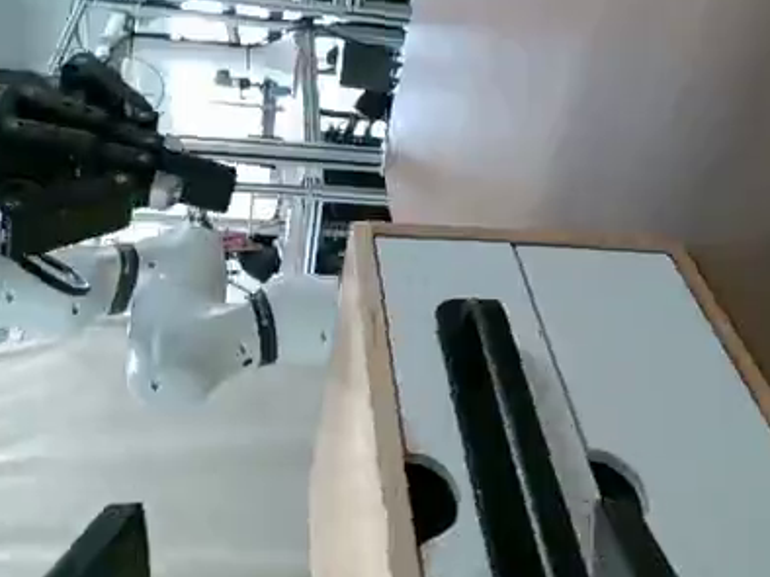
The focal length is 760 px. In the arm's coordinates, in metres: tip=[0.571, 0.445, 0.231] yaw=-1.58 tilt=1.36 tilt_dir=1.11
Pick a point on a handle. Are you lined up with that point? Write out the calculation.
Handle: at (505, 489)
Spot straight below the gripper: right of the image
Error right in the image ≈ -0.131 m
Error up in the image ≈ 0.004 m
Image right, in the arm's axes = (cos(yaw), sin(yaw)) = (cos(-1.58), sin(-1.58)) = (-0.009, -1.000)
Image up, in the arm's axes = (-sin(yaw), cos(yaw)) = (1.000, -0.009)
Move = error right × image right + error up × image up = -0.131 × (-0.009, -1.000) + 0.004 × (1.000, -0.009) = (0.005, 0.131) m
New position = tip + move = (0.571, 0.445) + (0.005, 0.131) = (0.576, 0.576) m
Distance to move = √(0.005² + 0.131²) = 0.131 m
Lined up (within 0.02 m)? 0.131 ≥ 0.02, so no
